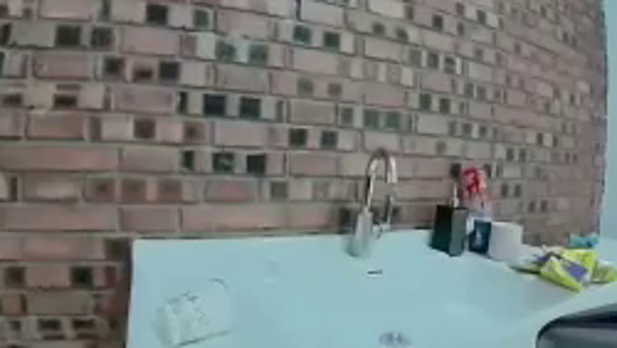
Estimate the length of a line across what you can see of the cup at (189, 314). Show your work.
Physical span ≈ 9.3 cm
Endpoints: (160, 323), (231, 302)
Span in the image = √((231 − 160)² + (323 − 302)²) = 74 px
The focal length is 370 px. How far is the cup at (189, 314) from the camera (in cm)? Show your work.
Distance from the camera = focal length × physical span ÷ span in the image = 370 × 9.3 ÷ 74 = 46.5 cm
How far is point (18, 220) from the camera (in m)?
0.63
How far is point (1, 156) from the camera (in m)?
0.61
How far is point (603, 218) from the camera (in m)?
1.47
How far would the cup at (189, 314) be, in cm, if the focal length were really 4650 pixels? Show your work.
Distance from the camera = focal length × physical span ÷ span in the image = 4650 × 9.3 ÷ 74 = 584.4 cm
